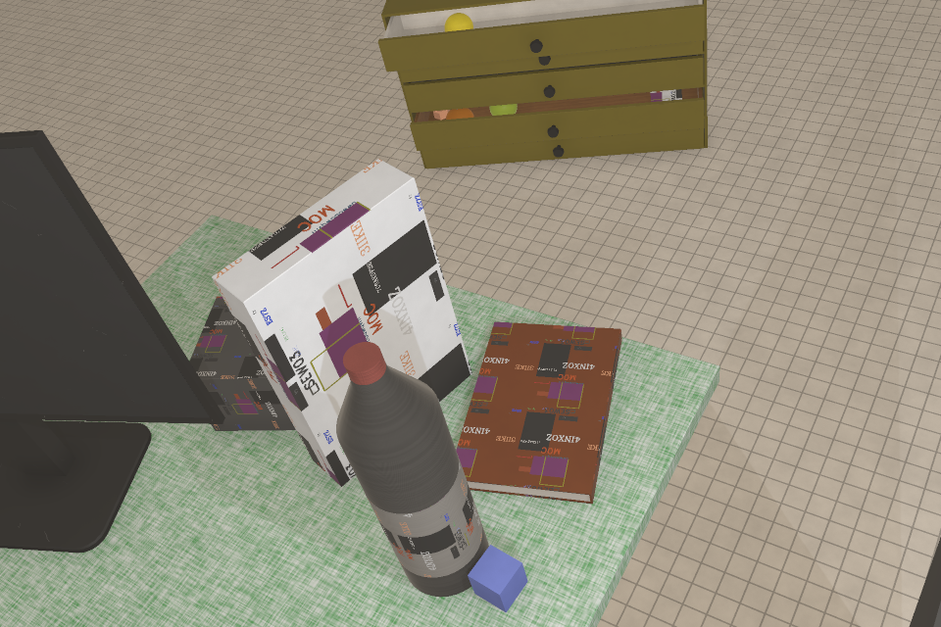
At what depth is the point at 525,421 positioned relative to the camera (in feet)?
3.27

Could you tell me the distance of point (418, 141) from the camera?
7.576 feet

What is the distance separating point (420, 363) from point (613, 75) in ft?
4.42

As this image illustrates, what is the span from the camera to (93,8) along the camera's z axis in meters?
3.51

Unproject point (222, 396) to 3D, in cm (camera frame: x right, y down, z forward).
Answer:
(-27.9, 9.3, 103.9)

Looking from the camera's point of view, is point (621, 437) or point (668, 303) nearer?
point (621, 437)

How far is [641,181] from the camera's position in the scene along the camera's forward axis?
223.6 centimetres

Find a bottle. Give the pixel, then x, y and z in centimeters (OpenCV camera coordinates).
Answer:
(410, 472), at (-4.9, 12.8, 74.5)

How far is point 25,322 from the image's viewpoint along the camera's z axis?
2.761ft

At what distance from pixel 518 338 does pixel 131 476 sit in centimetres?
47.3

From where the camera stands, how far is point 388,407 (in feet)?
2.35

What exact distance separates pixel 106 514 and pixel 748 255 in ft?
4.74

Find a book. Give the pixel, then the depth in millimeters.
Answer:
[540,410], 1003 millimeters

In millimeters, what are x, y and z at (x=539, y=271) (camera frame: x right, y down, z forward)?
(156, -94, 2092)

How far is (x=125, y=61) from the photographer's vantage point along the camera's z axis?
3.17 m

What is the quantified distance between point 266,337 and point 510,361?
0.32 meters

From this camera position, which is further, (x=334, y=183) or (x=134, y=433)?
(x=334, y=183)

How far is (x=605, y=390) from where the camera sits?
100.5 centimetres
